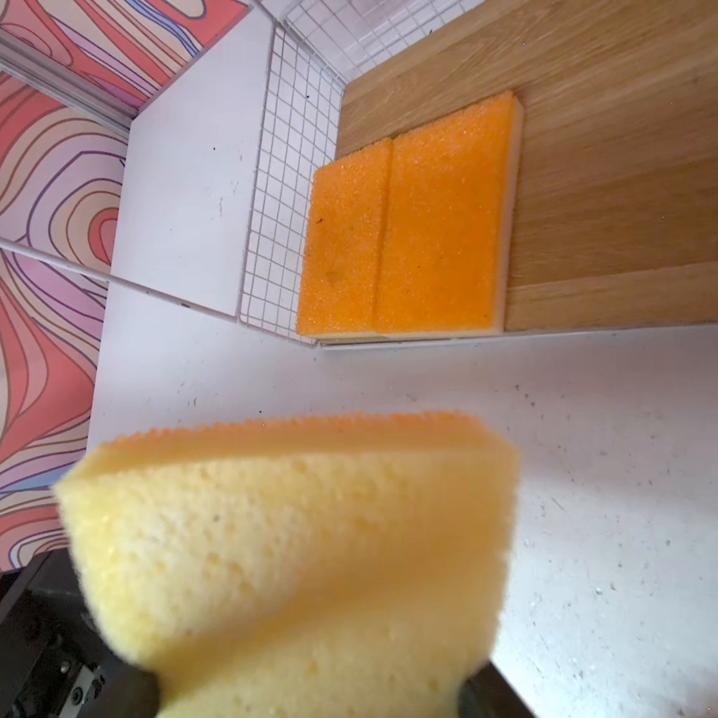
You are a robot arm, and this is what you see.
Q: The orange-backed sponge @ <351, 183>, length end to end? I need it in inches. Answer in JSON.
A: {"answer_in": 4.6}
